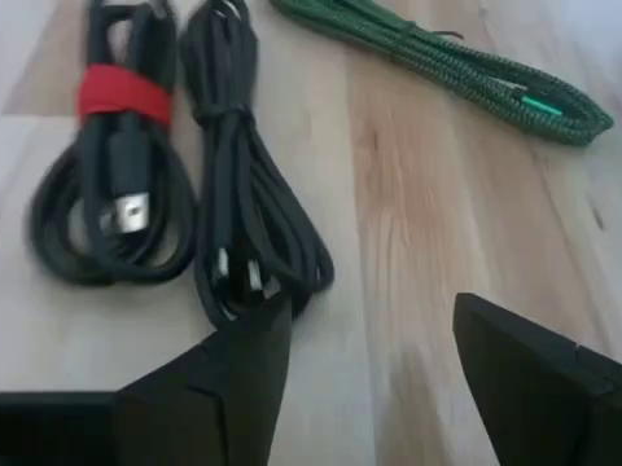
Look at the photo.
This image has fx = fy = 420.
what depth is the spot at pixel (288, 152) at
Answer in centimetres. 16.4cm
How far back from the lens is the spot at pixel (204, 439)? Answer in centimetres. 5.4cm
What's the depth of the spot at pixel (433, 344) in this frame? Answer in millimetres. 127mm
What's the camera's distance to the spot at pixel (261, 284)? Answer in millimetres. 120mm
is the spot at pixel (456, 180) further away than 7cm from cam yes
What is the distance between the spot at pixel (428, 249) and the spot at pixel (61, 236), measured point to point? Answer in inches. 4.5in
